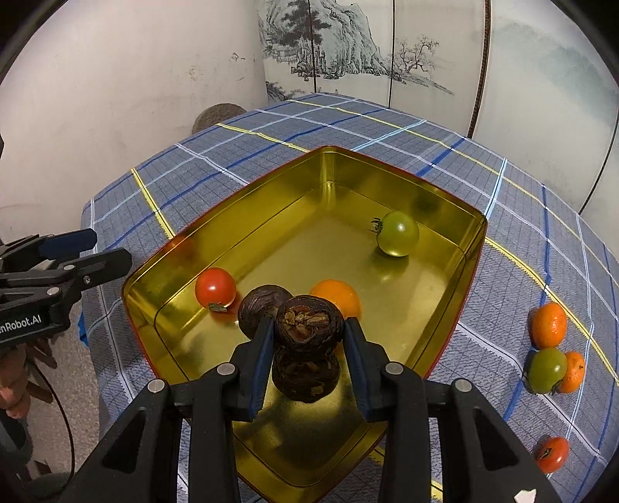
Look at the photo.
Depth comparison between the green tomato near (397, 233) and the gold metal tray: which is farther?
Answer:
The gold metal tray.
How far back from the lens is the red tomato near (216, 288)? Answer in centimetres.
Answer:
15 cm.
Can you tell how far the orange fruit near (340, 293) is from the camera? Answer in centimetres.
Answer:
14 cm.
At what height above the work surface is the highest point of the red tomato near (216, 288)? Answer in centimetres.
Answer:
3 cm.
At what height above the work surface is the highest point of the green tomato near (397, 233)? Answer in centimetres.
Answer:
3 cm.
